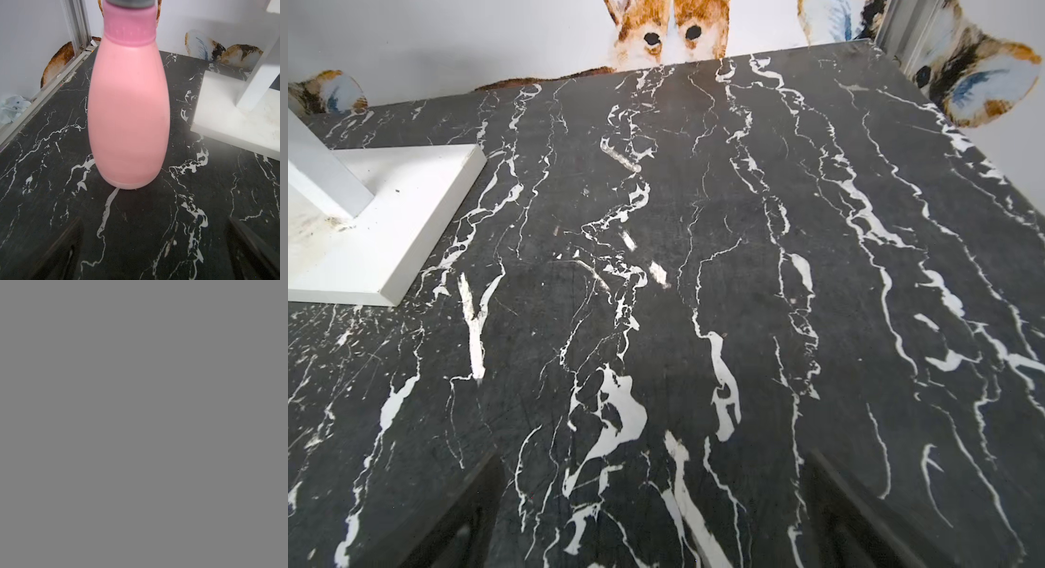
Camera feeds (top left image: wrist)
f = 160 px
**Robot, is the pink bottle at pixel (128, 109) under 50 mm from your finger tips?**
no

